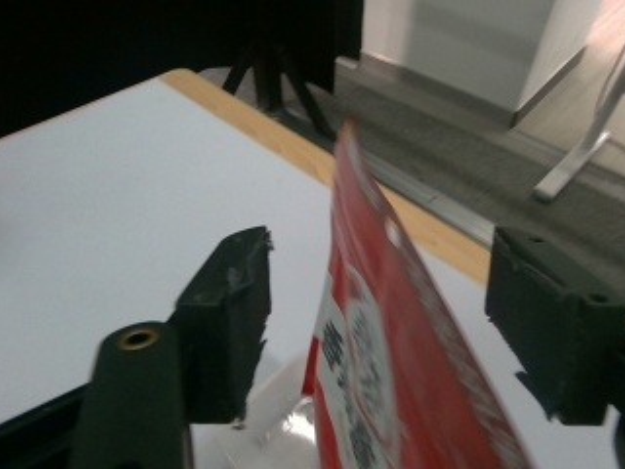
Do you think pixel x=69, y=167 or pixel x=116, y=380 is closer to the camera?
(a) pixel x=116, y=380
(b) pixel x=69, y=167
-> a
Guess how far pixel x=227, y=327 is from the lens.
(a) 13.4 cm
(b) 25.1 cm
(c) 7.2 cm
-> c
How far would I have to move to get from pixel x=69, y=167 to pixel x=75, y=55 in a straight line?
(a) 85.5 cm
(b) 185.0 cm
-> a
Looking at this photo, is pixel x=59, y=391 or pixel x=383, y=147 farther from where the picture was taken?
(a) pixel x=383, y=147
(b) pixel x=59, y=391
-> a
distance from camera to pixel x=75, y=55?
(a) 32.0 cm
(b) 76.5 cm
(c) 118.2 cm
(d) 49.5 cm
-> c
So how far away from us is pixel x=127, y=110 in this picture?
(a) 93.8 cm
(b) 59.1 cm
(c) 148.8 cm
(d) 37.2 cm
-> b
